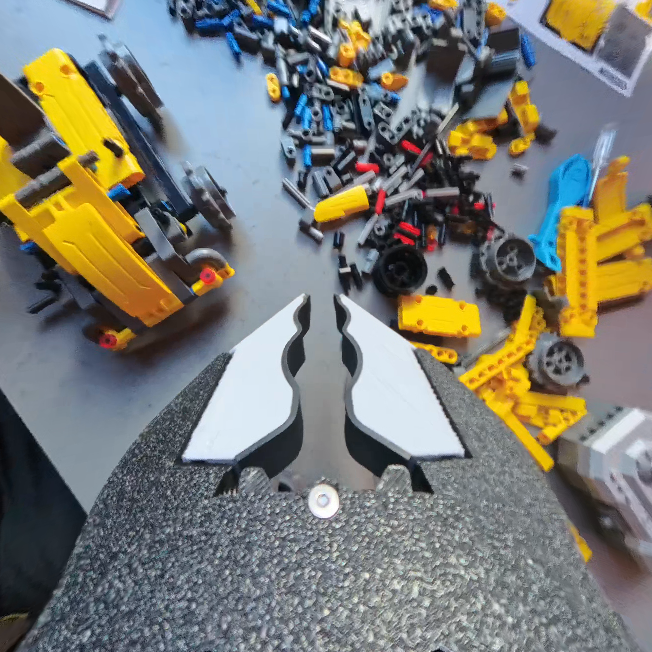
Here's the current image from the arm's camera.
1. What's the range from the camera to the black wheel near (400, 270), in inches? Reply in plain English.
7.2in from the camera.
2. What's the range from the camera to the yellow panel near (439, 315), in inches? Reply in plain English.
7.2in from the camera.
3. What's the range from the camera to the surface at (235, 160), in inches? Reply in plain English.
7.3in from the camera.
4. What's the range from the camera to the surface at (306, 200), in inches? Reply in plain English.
7.2in from the camera.
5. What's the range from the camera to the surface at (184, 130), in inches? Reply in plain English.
7.1in from the camera.
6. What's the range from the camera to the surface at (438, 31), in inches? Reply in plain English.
7.4in from the camera.
